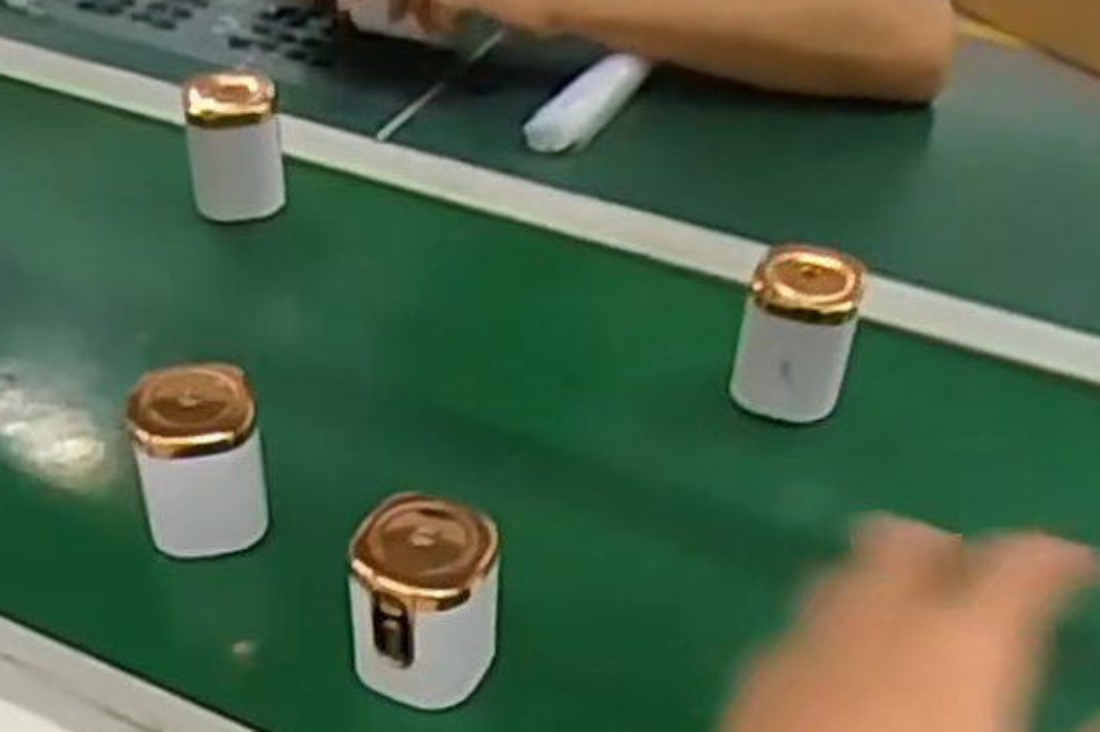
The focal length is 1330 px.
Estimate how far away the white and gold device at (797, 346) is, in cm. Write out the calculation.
Edge pixels: (816, 246), (779, 422)
Real span ≈ 9.4 cm
Apparent span = √((816 − 779)² + (422 − 246)²) = 180 px
Depth = focal length × real span / apparent span = 1330 × 9.4 / 180 = 69.5 cm
